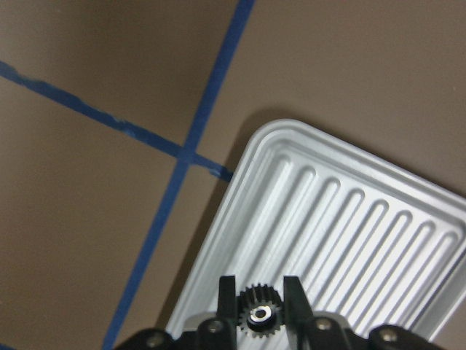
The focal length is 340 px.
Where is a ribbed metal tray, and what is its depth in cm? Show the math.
Location: (314, 209)
Endpoints: (214, 218), (444, 321)
Size in pixels = √((444 − 214)² + (321 − 218)²) = 252 px
Real size ≈ 20.2 cm
Depth = focal length × real size / size in pixels = 340 × 20.2 / 252 = 27.3 cm
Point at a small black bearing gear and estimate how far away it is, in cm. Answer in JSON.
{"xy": [261, 306], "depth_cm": 14.2}
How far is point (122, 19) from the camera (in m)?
0.23
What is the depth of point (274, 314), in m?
0.14
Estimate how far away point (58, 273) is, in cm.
28.2
